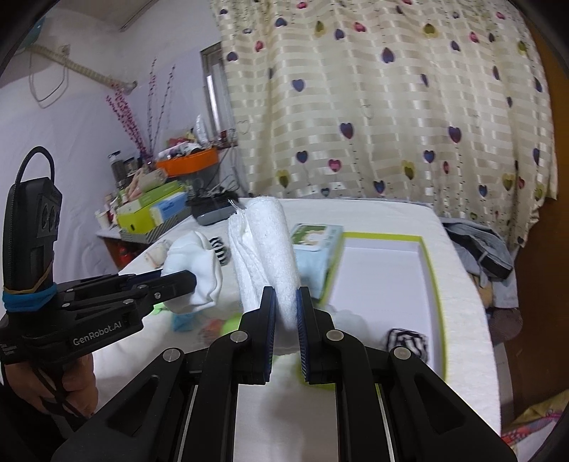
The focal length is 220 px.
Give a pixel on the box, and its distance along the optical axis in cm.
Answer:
(429, 272), 27.1 cm

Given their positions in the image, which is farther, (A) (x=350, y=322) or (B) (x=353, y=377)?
(A) (x=350, y=322)

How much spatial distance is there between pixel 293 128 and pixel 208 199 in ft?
1.27

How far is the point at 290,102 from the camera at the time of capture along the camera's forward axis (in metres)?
0.66

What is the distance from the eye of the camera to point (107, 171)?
91.2 centimetres

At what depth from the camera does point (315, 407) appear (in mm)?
169

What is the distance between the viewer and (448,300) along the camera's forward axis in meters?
0.24

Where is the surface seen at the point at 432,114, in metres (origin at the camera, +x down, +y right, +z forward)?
(-0.413, 0.496, 0.513)

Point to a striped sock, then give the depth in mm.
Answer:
(407, 339), 184 mm

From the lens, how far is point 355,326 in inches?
7.68

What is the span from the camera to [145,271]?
1.451 ft

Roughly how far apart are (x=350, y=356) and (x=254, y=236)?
0.306ft

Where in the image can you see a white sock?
(350, 317)

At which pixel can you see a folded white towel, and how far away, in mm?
[266,245], 131 mm

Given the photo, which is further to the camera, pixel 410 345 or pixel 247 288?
pixel 410 345

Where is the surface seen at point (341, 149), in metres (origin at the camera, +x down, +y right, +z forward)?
(-0.324, 0.212, 0.735)

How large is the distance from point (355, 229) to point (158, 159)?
918 mm

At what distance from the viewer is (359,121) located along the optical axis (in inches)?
24.50

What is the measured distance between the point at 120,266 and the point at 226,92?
1.13m

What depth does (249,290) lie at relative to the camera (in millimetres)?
129

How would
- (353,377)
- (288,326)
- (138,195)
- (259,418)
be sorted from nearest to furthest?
(353,377) → (288,326) → (259,418) → (138,195)
